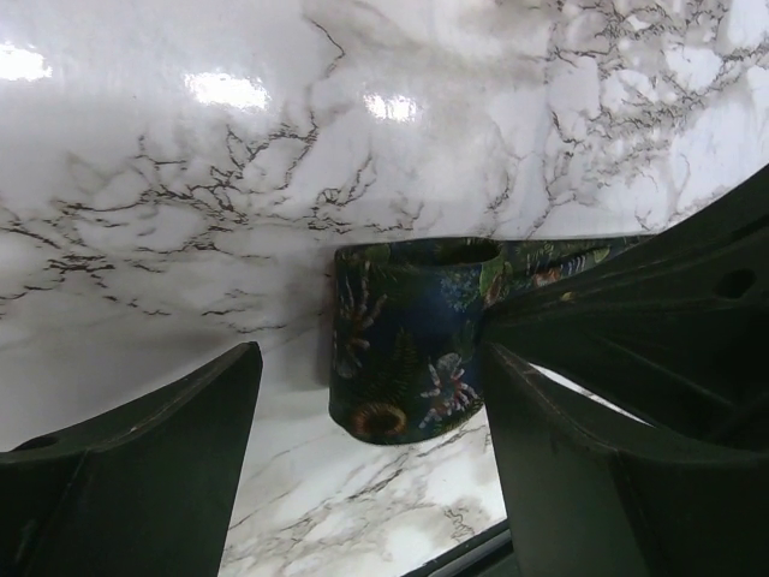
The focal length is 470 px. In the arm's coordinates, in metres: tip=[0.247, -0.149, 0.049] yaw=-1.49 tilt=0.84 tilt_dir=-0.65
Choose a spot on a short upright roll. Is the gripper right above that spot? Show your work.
Short upright roll: pixel (409, 349)
Where the gripper would land: (361, 350)
Offset right in the picture ≈ 0.011 m
Offset up in the picture ≈ 0.001 m
Picture right, in the arm's axes = (cos(yaw), sin(yaw)) = (cos(-1.49), sin(-1.49)) = (0.081, -0.997)
Picture up, in the arm's axes = (-sin(yaw), cos(yaw)) = (0.997, 0.081)
Move = offset right × picture right + offset up × picture up = 0.011 × (0.081, -0.997) + 0.001 × (0.997, 0.081) = (0.002, -0.011) m
New position = tip + move = (0.247, -0.149) + (0.002, -0.011) = (0.249, -0.160) m
Distance to move = √(0.002² + (-0.011)²) = 0.011 m
Lined up (within 0.02 m)? 0.011 < 0.02, so yes
